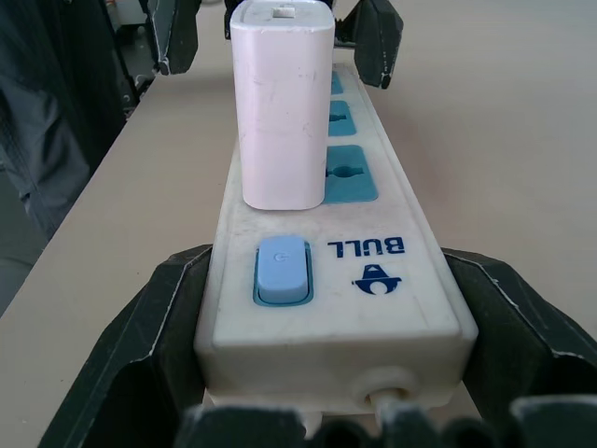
What distance separates the surface at (441, 371) from the camera?
1: 7.2 cm
2: 4.0 cm
1
what is the distance from camera to the surface at (389, 162) minus the distance to the surface at (274, 158)
1: 10.1 cm
2: 2.7 cm
3: 5.2 cm
4: 1.4 cm
2
Q: distance between the surface at (274, 158) and the surface at (199, 306)?
1: 2.4 cm
2: 3.8 cm
3: 1.5 cm
4: 6.0 cm
2
